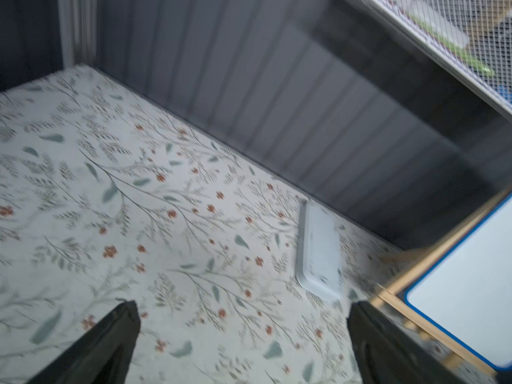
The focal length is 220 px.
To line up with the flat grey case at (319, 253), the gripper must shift right.
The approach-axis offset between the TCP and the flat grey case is 27.4 centimeters.
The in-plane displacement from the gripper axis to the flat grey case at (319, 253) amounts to 15.5 centimeters to the right and 22.1 centimeters down.
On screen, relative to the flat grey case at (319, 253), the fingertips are lower.
